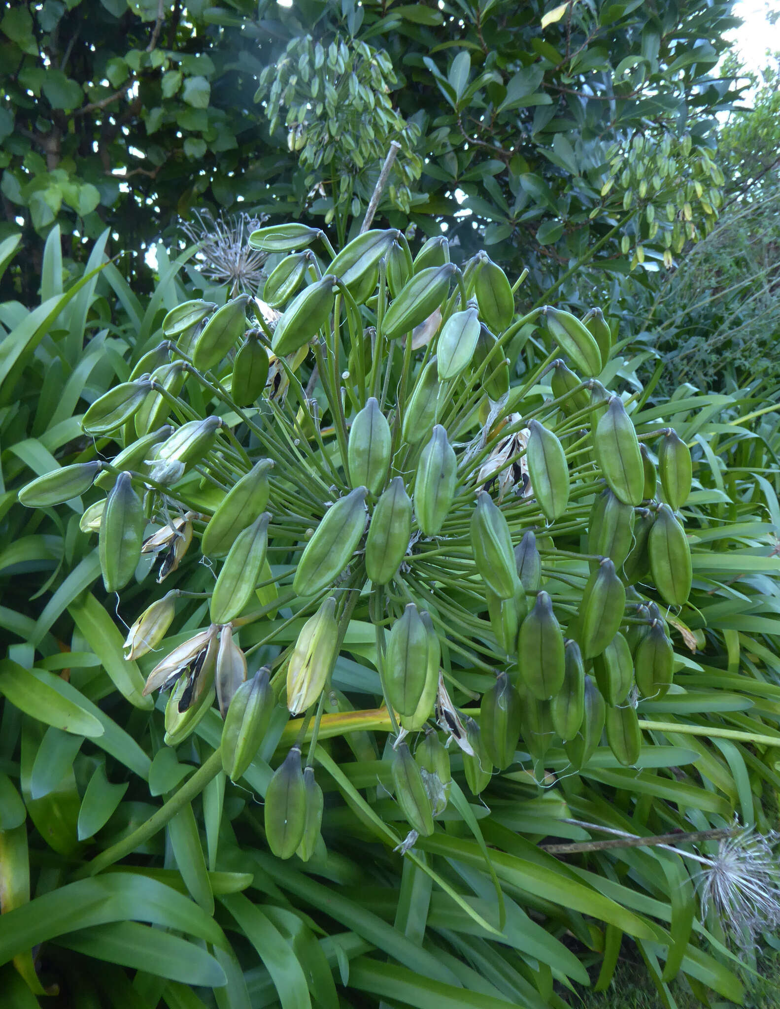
Operator: Between the green seed pod near (120, 534) and the hanging seed pod near (313, 658), how far is it? Use inches.
Robot: about 2.9 inches
Operator: Find the depth of the hanging seed pod near (313, 658). Use inches.
Robot: about 10.0 inches
Operator: Next: the point at (324, 487) or the point at (118, 523), which is closer to the camera?
Robot: the point at (118, 523)
Operator: Depth to the green seed pod near (120, 534), please. Use inches.
Robot: about 10.0 inches
Operator: Distance from the point at (342, 518) to the point at (248, 382)? Use inches.
Robot: about 2.7 inches
Operator: Say the depth of the point at (342, 518). Use inches.
Robot: about 9.2 inches
Operator: Is the point at (248, 382) at less than 7.9 inches from the camera?
Robot: no
